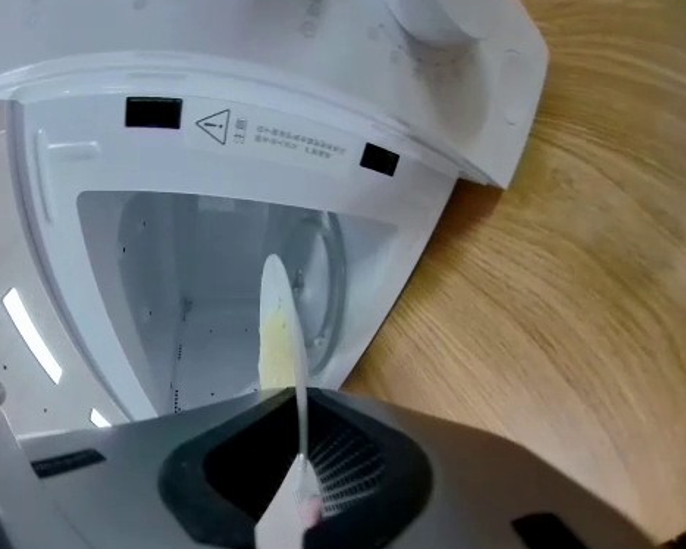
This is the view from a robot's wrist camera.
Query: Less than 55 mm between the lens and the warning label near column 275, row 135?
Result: Nope
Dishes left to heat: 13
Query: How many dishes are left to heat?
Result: 13 dishes
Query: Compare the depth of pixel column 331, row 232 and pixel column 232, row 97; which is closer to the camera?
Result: pixel column 232, row 97
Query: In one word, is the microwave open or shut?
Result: Open
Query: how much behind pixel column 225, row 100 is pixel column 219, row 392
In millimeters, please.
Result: 193
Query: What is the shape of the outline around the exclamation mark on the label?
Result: A triangle
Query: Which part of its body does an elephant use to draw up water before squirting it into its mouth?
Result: Its trunk
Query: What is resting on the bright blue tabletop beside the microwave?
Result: The surface beside the microwave is not bright blue but light brown with a wood grain.
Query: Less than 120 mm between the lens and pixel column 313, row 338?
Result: Nope
